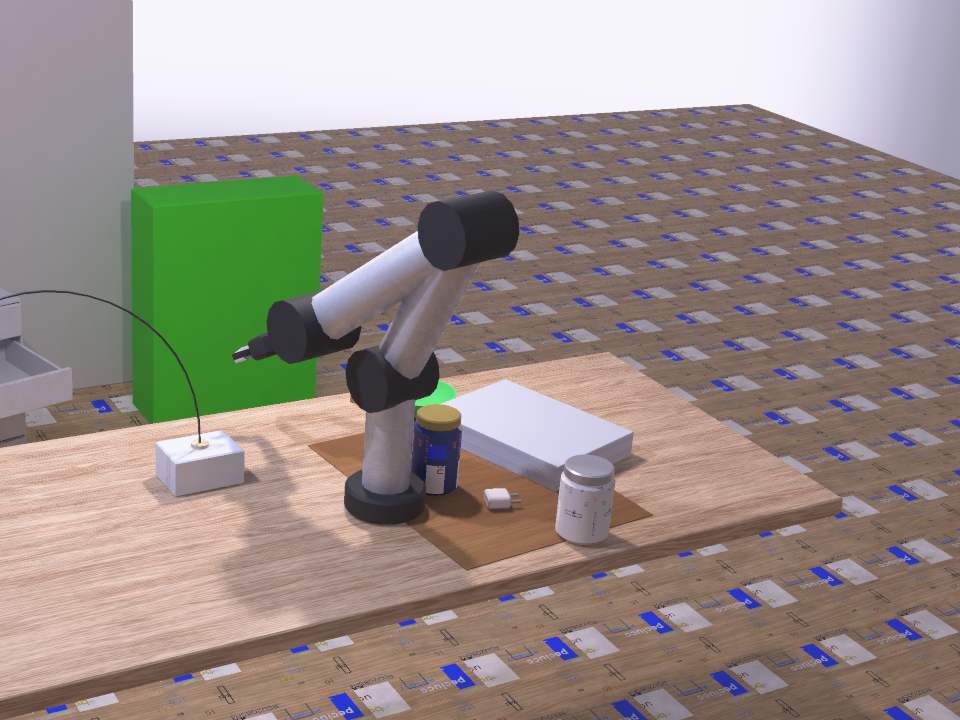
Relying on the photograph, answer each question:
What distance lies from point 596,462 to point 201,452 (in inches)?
21.07

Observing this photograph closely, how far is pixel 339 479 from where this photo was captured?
2147 millimetres

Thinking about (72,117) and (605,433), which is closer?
(605,433)

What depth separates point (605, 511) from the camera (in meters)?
2.010

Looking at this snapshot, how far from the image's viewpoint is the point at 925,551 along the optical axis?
12.036 feet

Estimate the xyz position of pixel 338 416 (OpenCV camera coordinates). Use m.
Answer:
(-0.217, 0.087, 2.341)

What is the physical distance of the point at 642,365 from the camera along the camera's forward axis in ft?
15.180

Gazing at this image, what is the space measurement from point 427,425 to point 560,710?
107.4 centimetres

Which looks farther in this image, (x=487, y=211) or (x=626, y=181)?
(x=626, y=181)

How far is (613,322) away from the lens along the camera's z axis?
16.243 feet

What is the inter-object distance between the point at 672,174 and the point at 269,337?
4936mm

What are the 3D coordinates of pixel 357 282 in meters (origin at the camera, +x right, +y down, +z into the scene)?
(-0.153, -0.097, 1.906)

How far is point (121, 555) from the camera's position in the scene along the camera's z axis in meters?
1.909

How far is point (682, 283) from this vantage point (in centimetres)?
536.8

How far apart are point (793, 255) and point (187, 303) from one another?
2.720 meters

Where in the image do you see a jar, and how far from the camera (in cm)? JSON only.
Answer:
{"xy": [585, 499], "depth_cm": 199.2}

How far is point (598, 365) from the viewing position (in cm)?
261.6

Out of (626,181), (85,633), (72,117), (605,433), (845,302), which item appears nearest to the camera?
(85,633)

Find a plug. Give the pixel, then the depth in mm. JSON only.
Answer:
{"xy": [499, 498], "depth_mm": 2091}
